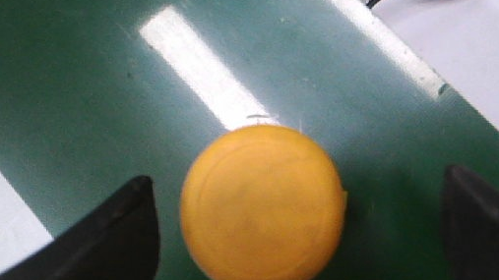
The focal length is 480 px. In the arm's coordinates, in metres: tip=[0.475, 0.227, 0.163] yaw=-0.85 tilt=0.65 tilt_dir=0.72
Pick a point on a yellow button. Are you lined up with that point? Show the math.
Yellow button: pixel (263, 196)
Going straight down, the gripper lands at: (306, 208)
Offset right in the image ~ -0.011 m
Offset up in the image ~ 0.003 m
Image right, in the arm's axes = (cos(yaw), sin(yaw)) = (cos(-0.85), sin(-0.85)) = (0.660, -0.751)
Image up, in the arm's axes = (-sin(yaw), cos(yaw)) = (0.751, 0.660)
Move = offset right * image right + offset up * image up = -0.011 * (0.660, -0.751) + 0.003 * (0.751, 0.660) = (-0.005, 0.010) m
Goal = tip + move = (0.475, 0.227) + (-0.005, 0.010) = (0.470, 0.237) m
Distance to move = sqrt((-0.005)**2 + 0.010**2) = 0.011 m
Lined up (within 0.02 m)? 0.011 < 0.02, so yes
